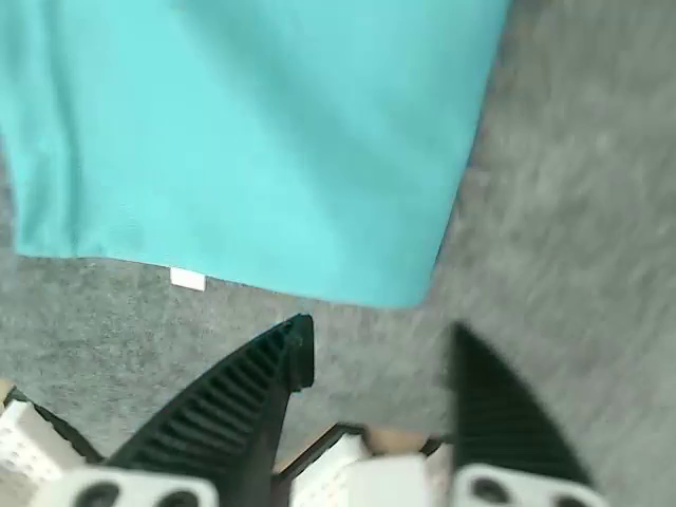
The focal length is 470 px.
shallower of the spot at <75, 139> and the spot at <245, 340>: The spot at <75, 139>
camera-to-spot at <242, 394> distance: 3.9 inches
the spot at <269, 409> z-depth: 4.0 inches
the spot at <310, 151> camera depth: 7.5 inches
the spot at <96, 83> distance from lens: 6.9 inches
camera depth of the spot at <345, 439>: 10.3 inches
